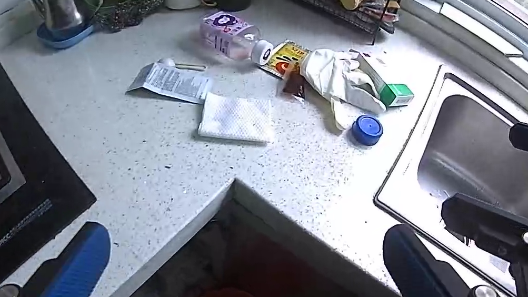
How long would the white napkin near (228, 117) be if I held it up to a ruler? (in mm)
90
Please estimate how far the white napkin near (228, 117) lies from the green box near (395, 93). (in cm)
24.9
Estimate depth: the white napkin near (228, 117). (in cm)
41.5
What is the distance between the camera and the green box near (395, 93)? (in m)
0.438
